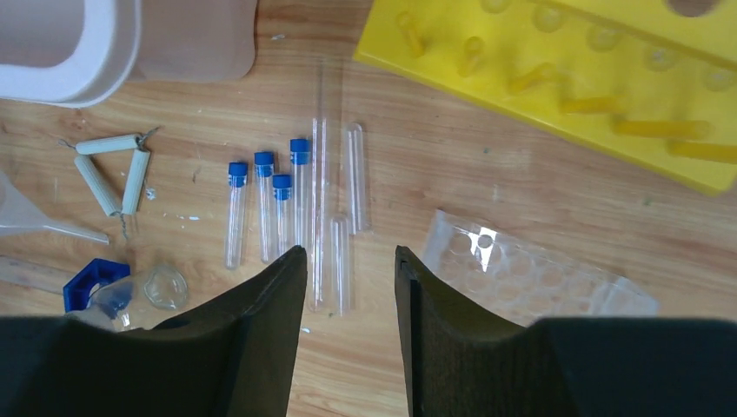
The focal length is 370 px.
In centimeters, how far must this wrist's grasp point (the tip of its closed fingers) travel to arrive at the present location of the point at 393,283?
13.3

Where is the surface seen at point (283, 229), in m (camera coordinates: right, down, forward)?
(-0.061, 0.018, 0.281)

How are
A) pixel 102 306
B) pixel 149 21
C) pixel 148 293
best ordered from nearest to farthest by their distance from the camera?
pixel 149 21, pixel 102 306, pixel 148 293

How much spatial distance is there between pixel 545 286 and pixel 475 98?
5.29 inches

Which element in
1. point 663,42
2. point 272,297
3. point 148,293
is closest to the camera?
point 272,297

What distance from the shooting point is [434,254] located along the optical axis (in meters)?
0.263

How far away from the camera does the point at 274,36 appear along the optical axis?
0.830ft

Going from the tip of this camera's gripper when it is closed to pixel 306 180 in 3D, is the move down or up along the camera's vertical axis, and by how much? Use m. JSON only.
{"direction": "up", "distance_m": 0.038}

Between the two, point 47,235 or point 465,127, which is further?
point 47,235

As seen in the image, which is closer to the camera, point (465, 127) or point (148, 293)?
point (465, 127)

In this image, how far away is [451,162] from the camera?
248 millimetres

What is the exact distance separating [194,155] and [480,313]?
262mm

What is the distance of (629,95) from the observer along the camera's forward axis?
0.683ft

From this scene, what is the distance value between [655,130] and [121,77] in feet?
0.845

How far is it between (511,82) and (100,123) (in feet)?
1.000

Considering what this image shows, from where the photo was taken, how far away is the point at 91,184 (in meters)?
0.291

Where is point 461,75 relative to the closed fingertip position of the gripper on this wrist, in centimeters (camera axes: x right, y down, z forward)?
(6.4, -9.8, 7.3)

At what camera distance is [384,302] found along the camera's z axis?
0.279 meters

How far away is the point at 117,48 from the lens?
12.4cm

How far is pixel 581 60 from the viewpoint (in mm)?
209

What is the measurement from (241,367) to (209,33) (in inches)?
7.50

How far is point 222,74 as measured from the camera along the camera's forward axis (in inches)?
9.16

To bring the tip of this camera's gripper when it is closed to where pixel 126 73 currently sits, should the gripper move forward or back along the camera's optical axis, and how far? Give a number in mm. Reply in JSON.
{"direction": "back", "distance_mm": 18}

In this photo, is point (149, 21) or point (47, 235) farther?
point (47, 235)

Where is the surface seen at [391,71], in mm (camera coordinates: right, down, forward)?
(17, -88, 243)

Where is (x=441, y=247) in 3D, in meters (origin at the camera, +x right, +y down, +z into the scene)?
(0.053, 0.028, 0.260)

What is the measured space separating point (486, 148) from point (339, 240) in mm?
120
